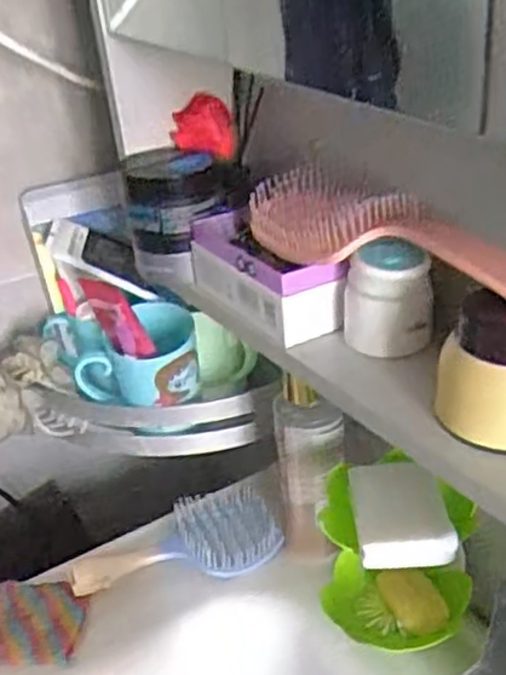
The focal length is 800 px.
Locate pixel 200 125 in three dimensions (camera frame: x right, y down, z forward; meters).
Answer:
(-0.038, -0.155, 0.625)

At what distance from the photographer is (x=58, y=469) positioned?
35.77 inches

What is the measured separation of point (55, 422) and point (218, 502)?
17.1 centimetres

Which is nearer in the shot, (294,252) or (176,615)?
(294,252)

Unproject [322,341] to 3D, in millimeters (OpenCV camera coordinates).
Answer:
(46, 4, 531)

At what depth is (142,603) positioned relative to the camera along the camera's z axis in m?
0.665

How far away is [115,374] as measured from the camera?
2.448 ft

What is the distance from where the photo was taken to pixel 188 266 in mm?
610

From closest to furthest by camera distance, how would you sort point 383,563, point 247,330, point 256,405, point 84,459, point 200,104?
point 383,563 < point 247,330 < point 200,104 < point 256,405 < point 84,459

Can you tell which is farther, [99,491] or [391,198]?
[99,491]

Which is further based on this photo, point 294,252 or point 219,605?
point 219,605

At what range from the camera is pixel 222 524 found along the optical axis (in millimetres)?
727

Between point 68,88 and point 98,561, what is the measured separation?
413 mm

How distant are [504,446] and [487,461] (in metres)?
0.012

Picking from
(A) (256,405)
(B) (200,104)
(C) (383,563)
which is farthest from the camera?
(A) (256,405)

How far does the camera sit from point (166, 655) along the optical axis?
64.8 centimetres

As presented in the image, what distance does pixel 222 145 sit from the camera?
2.117 feet

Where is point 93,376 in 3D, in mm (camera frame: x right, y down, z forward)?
(-144, 38, 742)

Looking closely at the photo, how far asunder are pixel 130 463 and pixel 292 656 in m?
0.343

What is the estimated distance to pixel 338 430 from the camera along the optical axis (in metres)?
0.629

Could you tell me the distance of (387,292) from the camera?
1.584ft

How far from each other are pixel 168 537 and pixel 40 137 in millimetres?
389

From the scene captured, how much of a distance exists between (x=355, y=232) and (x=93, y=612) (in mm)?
391
